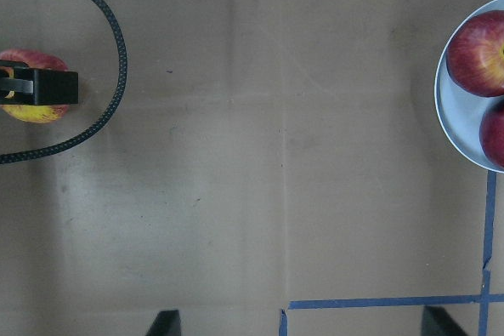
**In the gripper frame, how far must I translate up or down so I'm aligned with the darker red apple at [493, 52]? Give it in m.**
The TCP, moving up or down in the gripper's frame to center on the darker red apple at [493, 52], needs to go 0.147 m up.

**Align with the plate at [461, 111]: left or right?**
Right, that's it.

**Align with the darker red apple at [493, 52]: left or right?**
Right, that's it.

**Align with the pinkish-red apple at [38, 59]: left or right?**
Left, that's it.

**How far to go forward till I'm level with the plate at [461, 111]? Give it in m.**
Roughly 0.271 m.

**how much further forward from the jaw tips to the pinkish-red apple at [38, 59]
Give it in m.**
Roughly 0.214 m ahead of the tips.

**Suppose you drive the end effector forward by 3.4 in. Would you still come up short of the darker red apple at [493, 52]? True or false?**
True.

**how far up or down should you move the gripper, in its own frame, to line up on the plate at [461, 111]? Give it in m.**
For the arm to point straight at the plate at [461, 111], its up/down shift in the gripper's frame is 0.100 m up.

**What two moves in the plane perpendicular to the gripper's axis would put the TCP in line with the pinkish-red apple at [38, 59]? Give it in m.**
Move the gripper 0.226 m to the left and 0.143 m up.

